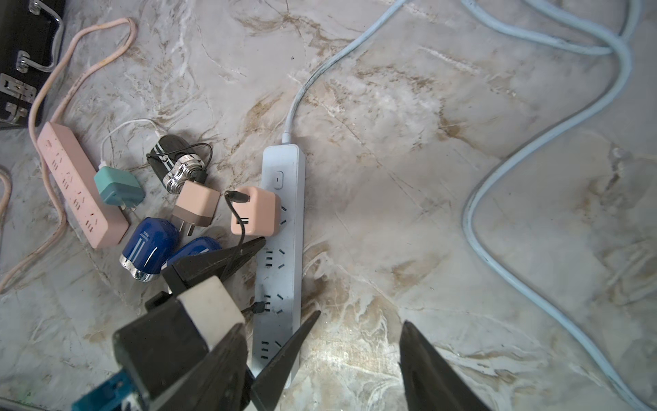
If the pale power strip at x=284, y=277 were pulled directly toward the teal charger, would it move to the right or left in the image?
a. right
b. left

b

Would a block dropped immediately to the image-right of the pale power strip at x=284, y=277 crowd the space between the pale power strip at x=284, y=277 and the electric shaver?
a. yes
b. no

b

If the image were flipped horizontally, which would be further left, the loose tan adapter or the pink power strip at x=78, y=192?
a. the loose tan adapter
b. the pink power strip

a

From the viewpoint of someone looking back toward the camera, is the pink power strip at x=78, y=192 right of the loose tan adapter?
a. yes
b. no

a

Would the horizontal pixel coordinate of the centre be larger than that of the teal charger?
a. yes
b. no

a

